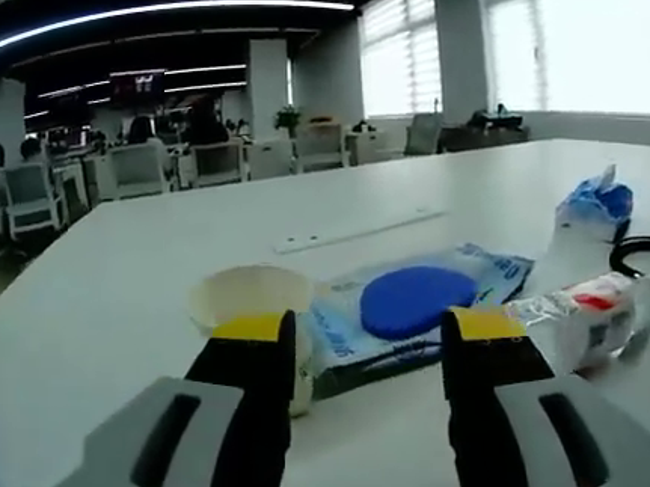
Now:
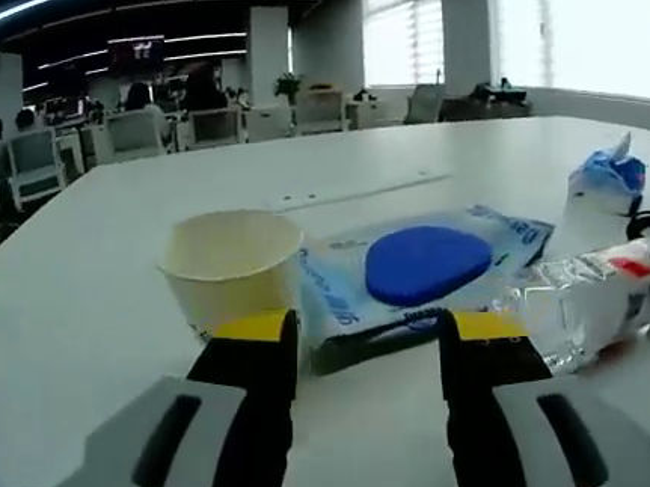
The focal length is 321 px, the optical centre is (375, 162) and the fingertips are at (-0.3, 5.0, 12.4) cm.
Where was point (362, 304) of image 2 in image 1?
[357, 339]
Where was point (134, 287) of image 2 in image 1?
[151, 324]
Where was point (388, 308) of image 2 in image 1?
[380, 341]
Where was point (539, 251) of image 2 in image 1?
[519, 285]
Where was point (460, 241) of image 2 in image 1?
[448, 279]
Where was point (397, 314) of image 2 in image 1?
[387, 347]
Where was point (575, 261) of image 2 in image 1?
[542, 299]
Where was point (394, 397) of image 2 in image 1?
[388, 420]
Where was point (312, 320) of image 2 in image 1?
[314, 354]
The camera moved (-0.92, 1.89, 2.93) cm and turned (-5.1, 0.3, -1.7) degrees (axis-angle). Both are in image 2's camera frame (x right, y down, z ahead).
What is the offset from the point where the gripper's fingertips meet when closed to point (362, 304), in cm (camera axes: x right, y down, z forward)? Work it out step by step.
In image 1: (357, 339)
Lens distortion: too large to triangulate
Depth by eye ≈ 19.0 cm
Right of the camera ≈ -0.8 cm
Down from the camera ≈ 9.0 cm
Offset = (right, down, depth) - fingertips = (-0.8, 9.0, 19.0) - (-0.3, 5.0, 12.4) = (-0.5, 4.0, 6.6) cm
Between the fingers? no
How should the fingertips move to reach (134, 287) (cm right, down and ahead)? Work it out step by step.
In image 1: (151, 324)
Lens distortion: too large to triangulate
Depth by eye ≈ 20.5 cm
Right of the camera ≈ -21.0 cm
Down from the camera ≈ 10.8 cm
Offset = (right, down, depth) - fingertips = (-21.0, 10.8, 20.5) - (-0.3, 5.0, 12.4) = (-20.7, 5.8, 8.1) cm
Between the fingers? no
